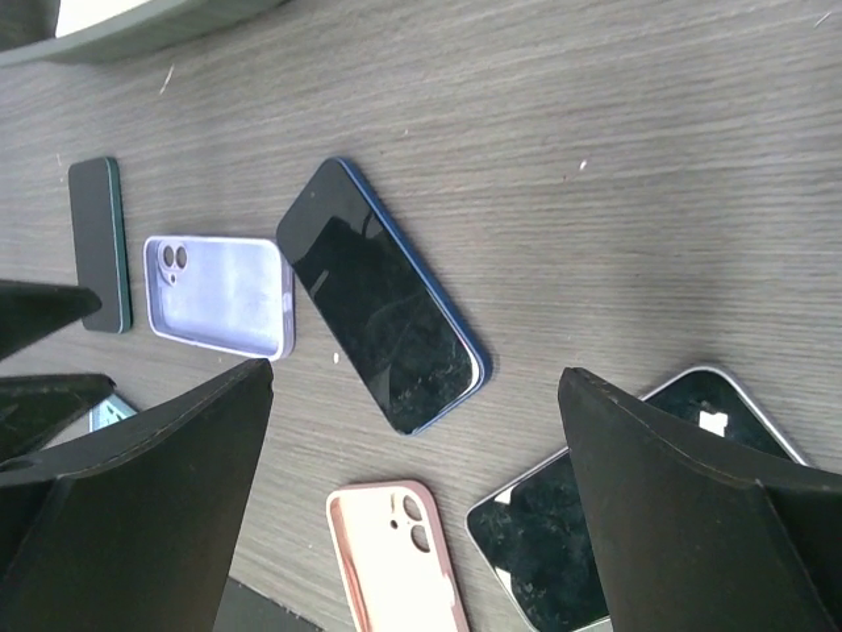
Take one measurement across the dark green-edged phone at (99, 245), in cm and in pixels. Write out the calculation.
Actual size ~ 14.4 cm
Endpoints: (92, 159), (108, 332)
Size in the image = sqrt((108 - 92)**2 + (332 - 159)**2) = 174 px
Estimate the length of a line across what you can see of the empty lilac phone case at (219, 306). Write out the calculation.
Actual size ~ 7.8 cm
Endpoints: (219, 237), (219, 350)
Size in the image = 350 - 237 = 113 px
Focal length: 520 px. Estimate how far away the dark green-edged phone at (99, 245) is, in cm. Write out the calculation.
Distance from the camera = focal length * actual size / size in the image = 520 * 14.4 / 174 = 43.0 cm
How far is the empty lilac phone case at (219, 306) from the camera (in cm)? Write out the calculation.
Distance from the camera = focal length * actual size / size in the image = 520 * 7.8 / 113 = 35.9 cm
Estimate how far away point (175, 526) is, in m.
0.093
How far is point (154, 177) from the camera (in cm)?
38.6
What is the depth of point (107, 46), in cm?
32.3
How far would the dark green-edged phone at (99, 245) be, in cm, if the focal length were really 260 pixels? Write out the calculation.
Distance from the camera = focal length * actual size / size in the image = 260 * 14.4 / 174 = 21.5 cm
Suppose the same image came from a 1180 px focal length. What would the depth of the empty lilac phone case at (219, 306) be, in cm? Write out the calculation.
Distance from the camera = focal length * actual size / size in the image = 1180 * 7.8 / 113 = 81.5 cm
